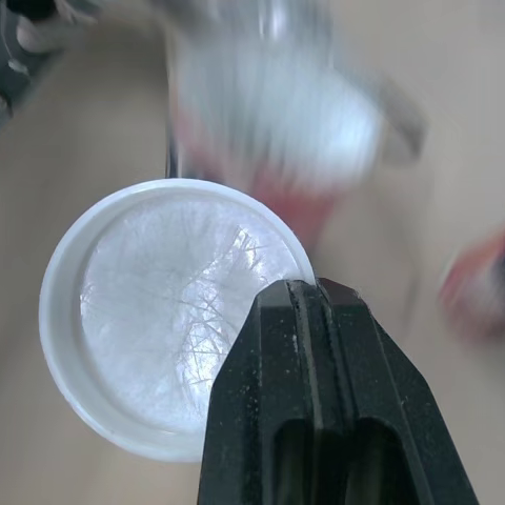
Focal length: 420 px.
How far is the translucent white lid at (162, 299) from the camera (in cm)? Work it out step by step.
True span ≈ 6.7 cm
Endpoints: (84, 422), (233, 189)
Span in the image = √((233 − 84)² + (422 − 189)²) = 277 px
Distance = focal length × true span ÷ span in the image = 420 × 6.7 ÷ 277 = 10.2 cm
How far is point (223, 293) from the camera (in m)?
0.108
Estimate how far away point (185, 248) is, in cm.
10.9
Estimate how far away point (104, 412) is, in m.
0.099
